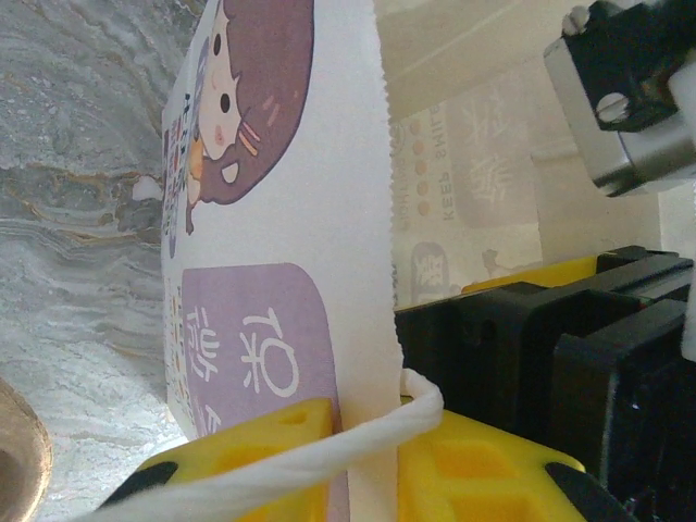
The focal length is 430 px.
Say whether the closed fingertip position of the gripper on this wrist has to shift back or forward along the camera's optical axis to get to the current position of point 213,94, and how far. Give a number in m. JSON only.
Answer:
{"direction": "forward", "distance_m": 0.044}

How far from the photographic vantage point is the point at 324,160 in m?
0.088

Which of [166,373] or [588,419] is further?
[166,373]

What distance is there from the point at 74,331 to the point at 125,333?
0.030m

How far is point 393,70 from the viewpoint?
242 mm

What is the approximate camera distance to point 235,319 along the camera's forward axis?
12.4cm

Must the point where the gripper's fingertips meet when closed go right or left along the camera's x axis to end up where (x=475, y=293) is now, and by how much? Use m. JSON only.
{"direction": "right", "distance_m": 0.025}

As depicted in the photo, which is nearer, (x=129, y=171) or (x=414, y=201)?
(x=414, y=201)

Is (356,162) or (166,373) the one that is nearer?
(356,162)

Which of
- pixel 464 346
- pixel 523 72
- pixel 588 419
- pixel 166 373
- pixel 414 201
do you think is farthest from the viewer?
pixel 166 373

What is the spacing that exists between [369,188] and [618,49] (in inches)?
2.27

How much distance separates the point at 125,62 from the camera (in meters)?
0.293

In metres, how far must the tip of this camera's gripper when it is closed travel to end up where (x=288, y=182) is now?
0.056

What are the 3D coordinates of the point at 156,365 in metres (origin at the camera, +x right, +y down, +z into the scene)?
(-0.139, 0.074, 0.300)

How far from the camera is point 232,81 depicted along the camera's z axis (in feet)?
0.408

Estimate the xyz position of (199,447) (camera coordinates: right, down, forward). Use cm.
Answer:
(-2.5, 3.0, 6.8)

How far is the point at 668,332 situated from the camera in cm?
7.4

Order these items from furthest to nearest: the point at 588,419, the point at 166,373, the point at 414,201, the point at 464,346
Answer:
1. the point at 166,373
2. the point at 414,201
3. the point at 464,346
4. the point at 588,419

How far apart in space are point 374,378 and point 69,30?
32.4 centimetres

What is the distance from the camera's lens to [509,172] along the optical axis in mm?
191

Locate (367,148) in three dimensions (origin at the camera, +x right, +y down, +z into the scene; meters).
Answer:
(0.003, -0.021, 0.079)

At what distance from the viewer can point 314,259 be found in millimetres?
90

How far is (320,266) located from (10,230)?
0.861ft

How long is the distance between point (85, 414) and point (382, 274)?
11.27 inches

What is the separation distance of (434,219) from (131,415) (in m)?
0.241

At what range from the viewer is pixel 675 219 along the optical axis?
0.141 m

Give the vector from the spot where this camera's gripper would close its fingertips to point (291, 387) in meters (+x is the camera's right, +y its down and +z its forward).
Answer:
(-0.016, -0.006, 0.006)
